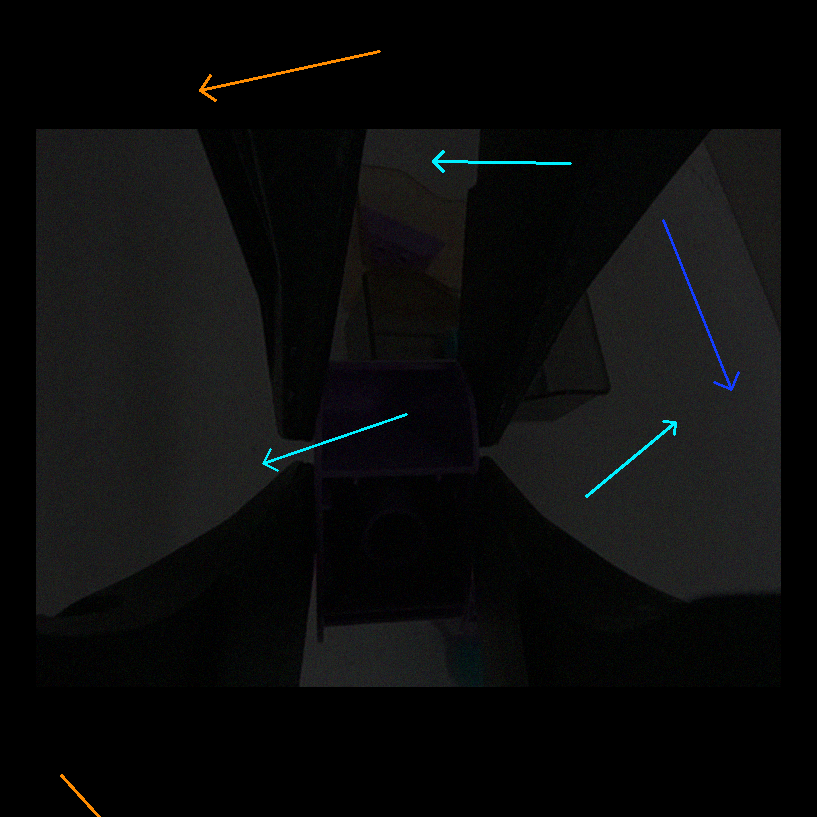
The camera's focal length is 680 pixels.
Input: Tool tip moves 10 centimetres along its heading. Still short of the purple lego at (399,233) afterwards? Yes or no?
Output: yes
